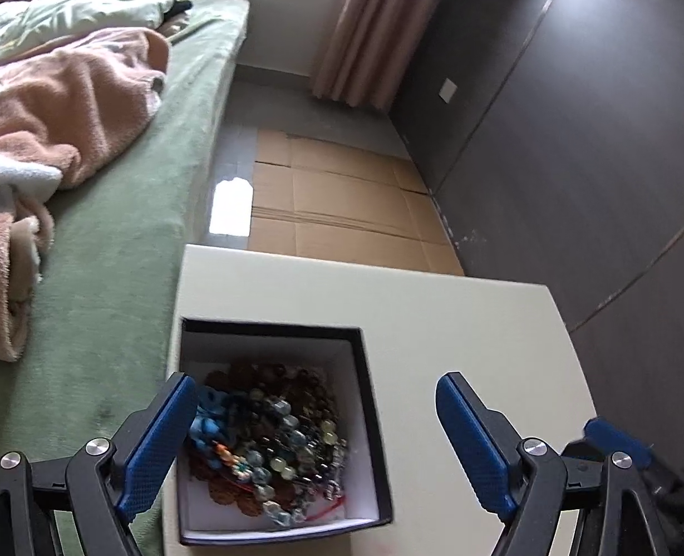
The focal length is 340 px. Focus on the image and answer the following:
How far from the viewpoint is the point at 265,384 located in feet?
0.619

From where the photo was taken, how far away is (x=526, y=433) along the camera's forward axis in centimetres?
26.4

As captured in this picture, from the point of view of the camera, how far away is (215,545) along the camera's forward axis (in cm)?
10.3

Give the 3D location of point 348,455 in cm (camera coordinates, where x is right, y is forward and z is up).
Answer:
(0.6, 18.7, -10.7)

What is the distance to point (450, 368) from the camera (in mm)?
280

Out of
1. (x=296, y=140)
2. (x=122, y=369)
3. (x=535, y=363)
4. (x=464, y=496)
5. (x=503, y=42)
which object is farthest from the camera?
(x=296, y=140)

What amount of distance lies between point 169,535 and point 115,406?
3.43 inches

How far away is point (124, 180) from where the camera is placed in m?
0.277

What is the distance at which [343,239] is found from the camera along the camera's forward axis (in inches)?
38.90

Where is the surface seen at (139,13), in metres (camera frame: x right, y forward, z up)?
(-0.373, 0.421, 0.514)

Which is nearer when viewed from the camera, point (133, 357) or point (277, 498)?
point (277, 498)

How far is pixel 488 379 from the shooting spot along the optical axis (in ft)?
0.941

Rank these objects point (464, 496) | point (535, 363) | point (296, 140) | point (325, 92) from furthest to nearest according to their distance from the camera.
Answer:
point (325, 92) > point (296, 140) > point (535, 363) > point (464, 496)

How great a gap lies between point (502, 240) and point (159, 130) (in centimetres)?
91.1

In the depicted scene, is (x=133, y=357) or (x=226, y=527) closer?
(x=226, y=527)

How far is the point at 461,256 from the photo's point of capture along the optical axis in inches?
43.55

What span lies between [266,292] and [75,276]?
0.156m

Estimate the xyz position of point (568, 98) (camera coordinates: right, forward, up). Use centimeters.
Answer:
(61.2, 67.0, 47.1)

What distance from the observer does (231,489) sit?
0.154 metres

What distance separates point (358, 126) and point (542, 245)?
1.033 metres

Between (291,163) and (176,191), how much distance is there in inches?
35.00

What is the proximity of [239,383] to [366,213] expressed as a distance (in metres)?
0.952

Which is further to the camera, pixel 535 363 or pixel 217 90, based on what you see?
pixel 217 90
